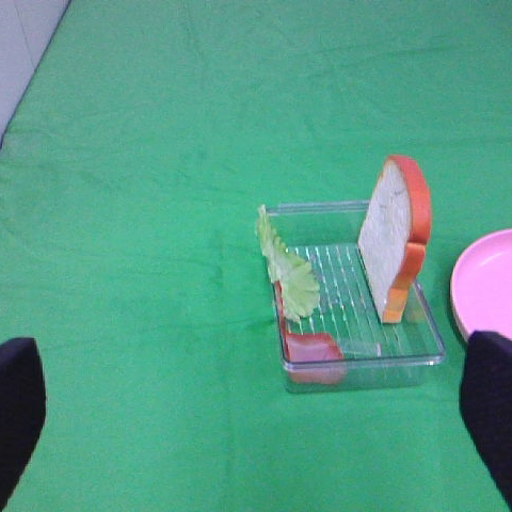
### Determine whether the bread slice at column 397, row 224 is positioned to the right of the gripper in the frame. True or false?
True.

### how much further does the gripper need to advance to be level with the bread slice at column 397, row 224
The bread slice at column 397, row 224: 32.7 cm.

